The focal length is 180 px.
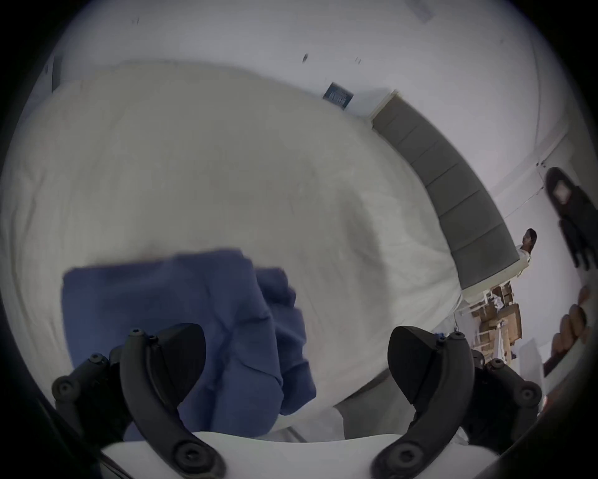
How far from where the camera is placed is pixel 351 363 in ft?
0.680

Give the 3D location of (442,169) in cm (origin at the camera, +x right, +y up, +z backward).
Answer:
(65.1, 32.4, -59.5)

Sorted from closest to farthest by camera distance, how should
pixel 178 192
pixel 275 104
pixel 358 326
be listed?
pixel 178 192
pixel 358 326
pixel 275 104

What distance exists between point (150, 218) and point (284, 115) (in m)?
0.438

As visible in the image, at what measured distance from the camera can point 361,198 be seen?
0.395 meters

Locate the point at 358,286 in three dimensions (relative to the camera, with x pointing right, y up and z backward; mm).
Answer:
(97, -75, -275)

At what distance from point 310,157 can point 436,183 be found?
2.163 ft

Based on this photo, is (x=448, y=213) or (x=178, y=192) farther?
(x=448, y=213)

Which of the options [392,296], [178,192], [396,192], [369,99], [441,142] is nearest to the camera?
[178,192]

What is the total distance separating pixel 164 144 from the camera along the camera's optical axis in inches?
7.95

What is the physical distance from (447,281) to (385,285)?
0.370m

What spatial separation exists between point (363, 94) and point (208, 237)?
1.263 meters

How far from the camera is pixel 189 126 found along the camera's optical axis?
24.1cm

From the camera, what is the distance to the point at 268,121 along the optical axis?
363mm

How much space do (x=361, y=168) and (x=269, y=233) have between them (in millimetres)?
387

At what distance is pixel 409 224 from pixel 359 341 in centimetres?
39.7

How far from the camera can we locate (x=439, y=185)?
611mm

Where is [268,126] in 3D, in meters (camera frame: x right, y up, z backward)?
(-0.071, 0.266, -0.354)

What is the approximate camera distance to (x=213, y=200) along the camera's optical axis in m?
0.212

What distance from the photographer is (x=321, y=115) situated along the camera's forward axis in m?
0.572

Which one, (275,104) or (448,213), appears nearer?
(275,104)

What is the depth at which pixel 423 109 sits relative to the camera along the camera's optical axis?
92.6 centimetres

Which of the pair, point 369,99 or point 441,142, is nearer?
point 441,142
